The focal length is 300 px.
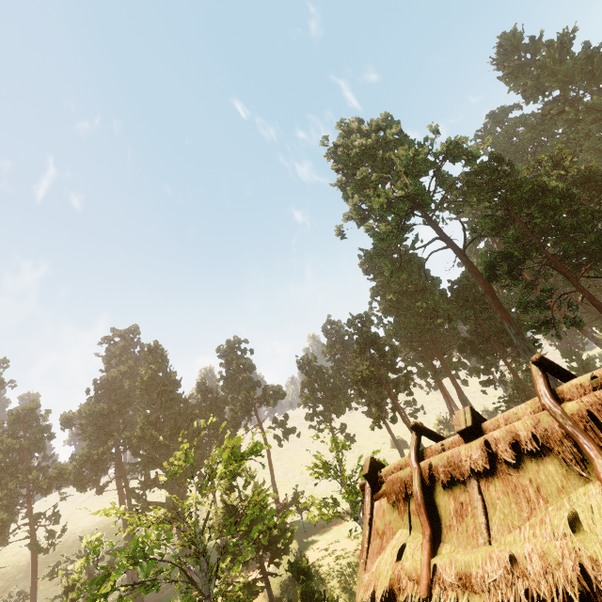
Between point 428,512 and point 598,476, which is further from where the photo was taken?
point 428,512

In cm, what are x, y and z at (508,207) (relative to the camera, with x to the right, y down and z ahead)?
(2195, -991, 3186)

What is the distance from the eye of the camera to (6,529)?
32.8 meters

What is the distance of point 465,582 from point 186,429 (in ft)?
158

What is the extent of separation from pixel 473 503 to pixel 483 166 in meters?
39.5

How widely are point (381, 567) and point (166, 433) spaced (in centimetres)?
4639

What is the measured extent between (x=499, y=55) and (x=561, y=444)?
90.8 m

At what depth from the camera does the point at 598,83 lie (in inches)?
2055

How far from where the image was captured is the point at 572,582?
2330 millimetres

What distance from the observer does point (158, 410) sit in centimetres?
4566

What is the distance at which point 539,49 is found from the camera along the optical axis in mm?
59469

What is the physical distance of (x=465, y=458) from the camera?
12.2 ft

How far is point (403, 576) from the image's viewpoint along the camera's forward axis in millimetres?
3520

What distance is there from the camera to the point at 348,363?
54844 mm

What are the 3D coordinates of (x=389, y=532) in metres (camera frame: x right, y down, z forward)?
(1.27, 3.32, 4.32)

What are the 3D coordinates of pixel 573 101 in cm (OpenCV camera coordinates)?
(4840, -3553, 5350)

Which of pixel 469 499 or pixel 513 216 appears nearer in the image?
pixel 469 499

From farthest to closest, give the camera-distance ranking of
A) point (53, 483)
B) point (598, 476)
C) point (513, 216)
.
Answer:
1. point (53, 483)
2. point (513, 216)
3. point (598, 476)

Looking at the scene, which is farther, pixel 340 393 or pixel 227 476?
pixel 340 393

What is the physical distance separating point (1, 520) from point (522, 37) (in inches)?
4457

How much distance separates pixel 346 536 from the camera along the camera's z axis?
104 feet

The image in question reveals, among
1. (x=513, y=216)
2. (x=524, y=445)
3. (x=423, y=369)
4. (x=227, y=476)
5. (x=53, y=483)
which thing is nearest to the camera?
(x=524, y=445)

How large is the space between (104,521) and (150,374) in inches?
1727
